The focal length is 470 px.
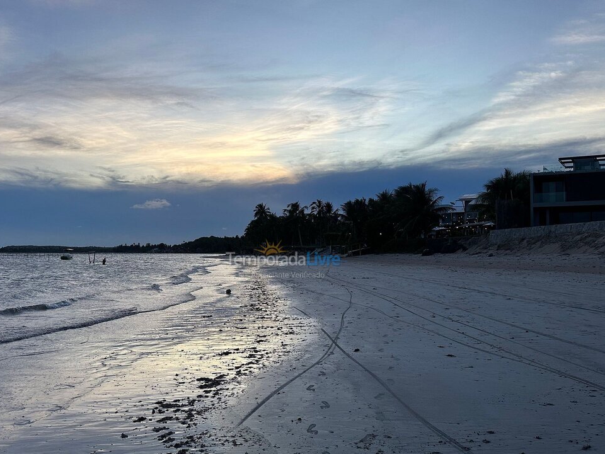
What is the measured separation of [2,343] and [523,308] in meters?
11.7

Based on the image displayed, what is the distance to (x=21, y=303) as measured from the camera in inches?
708

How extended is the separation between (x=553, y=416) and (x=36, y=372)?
6877 mm

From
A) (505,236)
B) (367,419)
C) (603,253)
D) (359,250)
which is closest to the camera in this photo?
(367,419)

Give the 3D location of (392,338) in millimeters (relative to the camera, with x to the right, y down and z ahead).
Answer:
(1643, 2042, 8700)

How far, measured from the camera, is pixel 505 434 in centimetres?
411

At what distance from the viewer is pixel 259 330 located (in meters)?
10.5

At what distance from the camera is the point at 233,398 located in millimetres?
5363

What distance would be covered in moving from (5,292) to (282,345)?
815 inches

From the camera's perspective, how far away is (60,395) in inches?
228

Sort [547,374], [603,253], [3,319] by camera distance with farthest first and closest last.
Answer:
[603,253]
[3,319]
[547,374]

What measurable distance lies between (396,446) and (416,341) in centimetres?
468

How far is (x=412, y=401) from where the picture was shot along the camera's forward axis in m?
5.06

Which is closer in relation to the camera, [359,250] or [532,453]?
[532,453]

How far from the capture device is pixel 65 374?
6.88 metres

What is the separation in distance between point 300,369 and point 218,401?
1.65 meters

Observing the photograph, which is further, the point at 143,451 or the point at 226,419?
the point at 226,419

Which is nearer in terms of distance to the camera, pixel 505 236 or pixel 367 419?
pixel 367 419

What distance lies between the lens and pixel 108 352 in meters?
8.43

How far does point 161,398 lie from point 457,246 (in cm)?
4244

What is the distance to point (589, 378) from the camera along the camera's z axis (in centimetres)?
562

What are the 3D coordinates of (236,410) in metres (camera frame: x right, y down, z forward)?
(-0.70, 1.91, 4.92)

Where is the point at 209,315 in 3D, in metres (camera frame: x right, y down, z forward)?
(-2.68, 2.55, 13.55)
